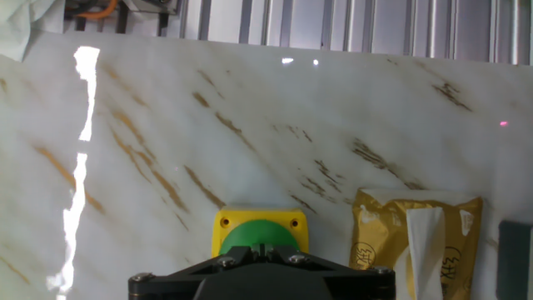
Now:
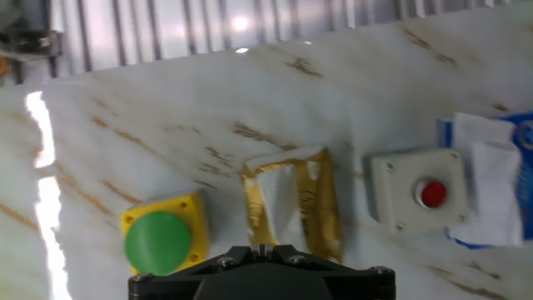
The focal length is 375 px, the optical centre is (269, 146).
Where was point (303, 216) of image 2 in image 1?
[443, 279]
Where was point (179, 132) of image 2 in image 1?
[288, 134]
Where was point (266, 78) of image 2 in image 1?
[407, 98]
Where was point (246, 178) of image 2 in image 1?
[363, 210]
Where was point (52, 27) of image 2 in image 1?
out of view
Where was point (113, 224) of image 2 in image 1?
[184, 222]
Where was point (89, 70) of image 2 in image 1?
[202, 39]
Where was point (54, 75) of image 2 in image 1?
[160, 34]
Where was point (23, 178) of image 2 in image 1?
[94, 141]
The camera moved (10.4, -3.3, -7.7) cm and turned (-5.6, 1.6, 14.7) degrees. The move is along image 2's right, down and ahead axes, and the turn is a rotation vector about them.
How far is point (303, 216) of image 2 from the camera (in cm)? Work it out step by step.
Match in image 1: (443, 279)
Lens distortion: small
Without the rotation = (443, 279) rotated by (5.6, -1.6, -14.7) degrees = (449, 193)
Parallax in x = 449 - 303 = 146 px
Pixels from centre = 449 - 269 = 180 px
Depth = (focal length * move right - pixels from centre * move ahead) / parallax = (375 * 10.4 - 180 * (-7.7)) / 146 = (3900 - (-1386)) / 146 = 5286 / 146 = 36.2 cm
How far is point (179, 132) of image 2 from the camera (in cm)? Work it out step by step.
Match in image 1: (288, 134)
Lens distortion: small
Without the rotation = (288, 134) rotated by (5.6, -1.6, -14.7) degrees = (269, 94)
Parallax in x = 269 - 179 = 90 px
Pixels from centre = 269 - 269 = 0 px
Depth = (focal length * move right - pixels from centre * move ahead) / parallax = (375 * 10.4 - 0 * (-7.7)) / 90 = (3900 - 0) / 90 = 3900 / 90 = 43.3 cm
